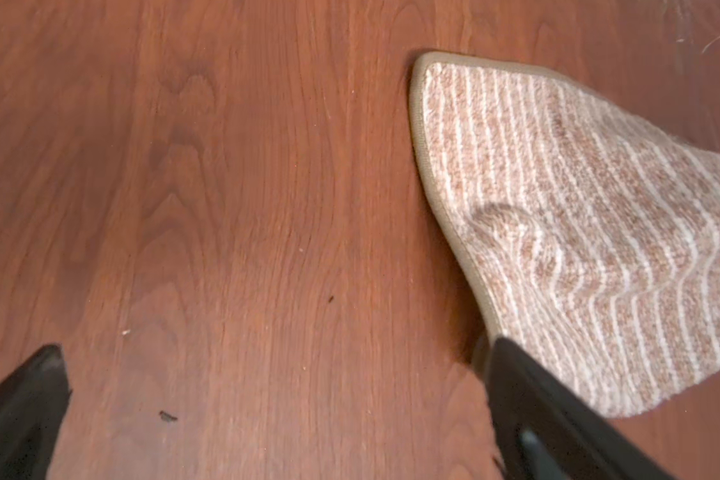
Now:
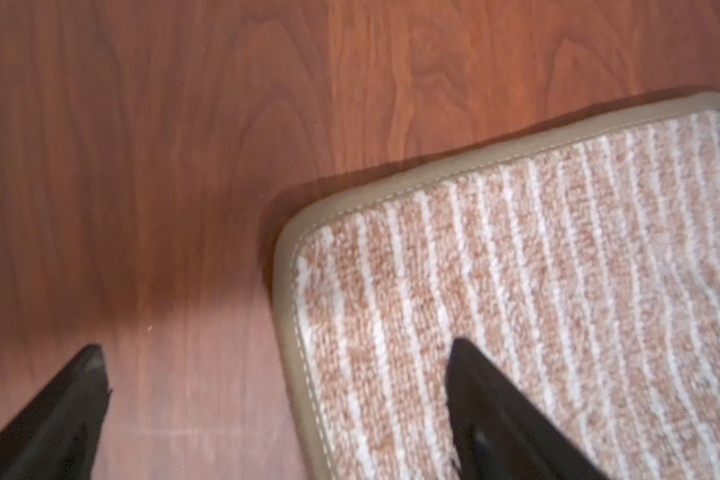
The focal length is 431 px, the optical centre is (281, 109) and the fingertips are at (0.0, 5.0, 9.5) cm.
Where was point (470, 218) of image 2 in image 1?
[501, 90]
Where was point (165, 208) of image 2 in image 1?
[361, 37]
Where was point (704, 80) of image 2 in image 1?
[615, 68]
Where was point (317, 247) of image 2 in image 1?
[434, 70]
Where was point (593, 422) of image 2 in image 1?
[578, 216]
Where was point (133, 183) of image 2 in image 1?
[349, 21]
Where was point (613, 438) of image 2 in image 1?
[597, 226]
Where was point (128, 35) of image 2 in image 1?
out of view
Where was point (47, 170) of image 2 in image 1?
[313, 3]
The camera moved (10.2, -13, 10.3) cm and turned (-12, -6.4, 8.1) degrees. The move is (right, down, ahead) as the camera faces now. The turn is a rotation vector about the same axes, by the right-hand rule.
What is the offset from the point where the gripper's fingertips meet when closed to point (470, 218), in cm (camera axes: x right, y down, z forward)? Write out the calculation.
Match in image 1: (501, 90)
Lens distortion: small
Corrected for the turn = (501, 90) rotated by (12, 6.4, -8.1) degrees = (564, -46)
Shift in y = -46 − 218 = -264 px
Pixels from centre = -46 − 109 = -155 px
Depth = (focal length × move down − pixels from centre × move ahead) / shift = (431 × (-13) − (-155) × 10.3) / (-264) = (-5603 − (-1596.5)) / (-264) = -4006.5 / (-264) = 15.2 cm
Right of the camera ≈ 6.7 cm
Down from the camera ≈ 3.6 cm
From the fingertips = (right, down, depth) − fingertips = (6.7, 3.6, 15.2) − (0.0, 5.0, 9.5) = (6.7, -1.4, 5.7) cm
Between the fingers? no
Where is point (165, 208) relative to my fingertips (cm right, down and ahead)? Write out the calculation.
Match in image 1: (361, 37)
Lens distortion: small
Corrected for the turn = (361, 37) rotated by (12, 6.4, -8.1) degrees = (400, -79)
Shift in y = -79 − 208 = -287 px
Pixels from centre = -79 − 109 = -188 px
Depth = (focal length × move down − pixels from centre × move ahead) / shift = (431 × (-13) − (-188) × 10.3) / (-287) = (-5603 − (-1936.4)) / (-287) = -3666.6 / (-287) = 12.8 cm
Right of the camera ≈ -3.5 cm
Down from the camera ≈ 2.8 cm
From the fingertips = (right, down, depth) − fingertips = (-3.5, 2.8, 12.8) − (0.0, 5.0, 9.5) = (-3.5, -2.2, 3.3) cm
Between the fingers? no
